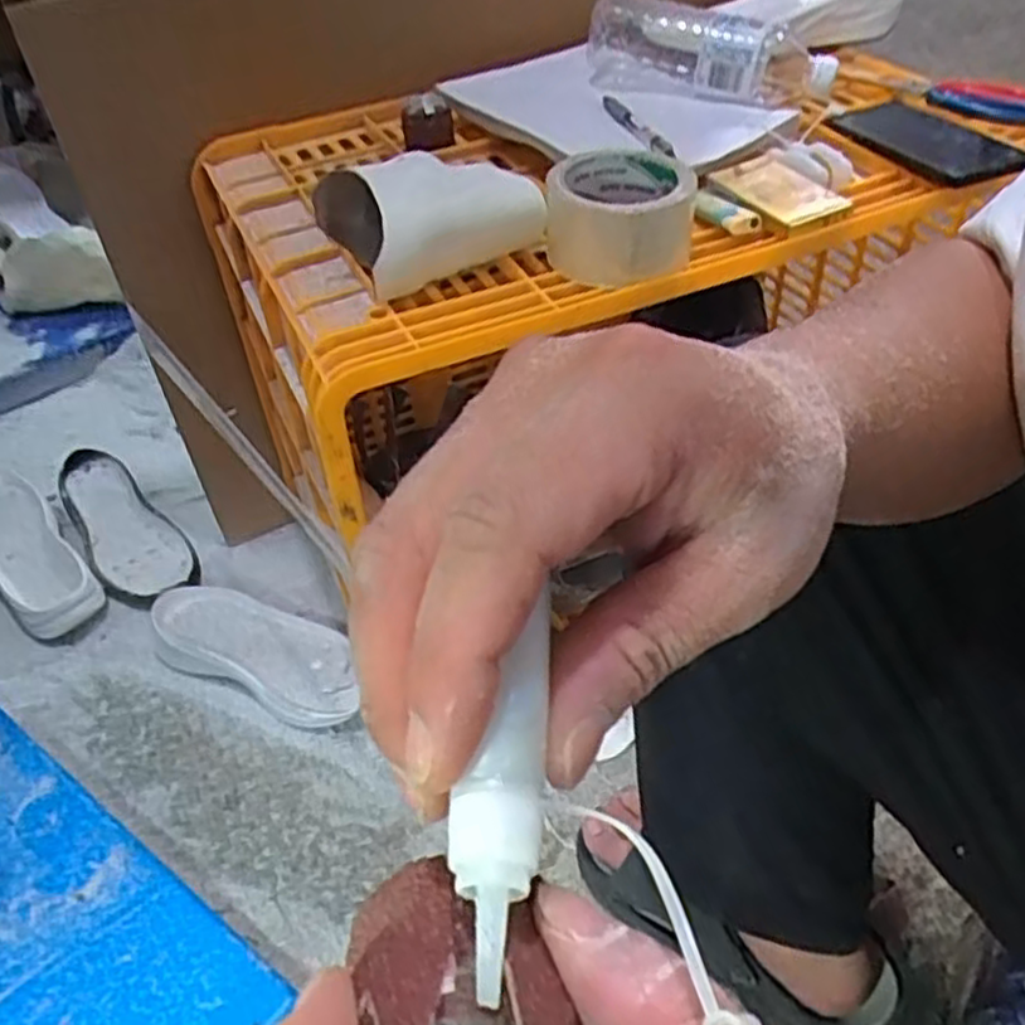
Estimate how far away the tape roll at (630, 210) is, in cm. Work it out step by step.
Edges: (546, 219), (693, 219)
True size ~ 9.9 cm
Size in pixels = 693 - 546 = 147 px
Focal length ~ 890 px
Depth = focal length * true size / size in pixels = 890 * 9.9 / 147 = 59.9 cm
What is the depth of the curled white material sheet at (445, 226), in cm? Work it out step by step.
Edges: (340, 247), (527, 177)
True size ~ 13.6 cm
Size in pixels = sqrt((527 - 340)**2 + (247 - 177)**2) = 200 px
Depth = focal length * true size / size in pixels = 890 * 13.6 / 200 = 60.5 cm
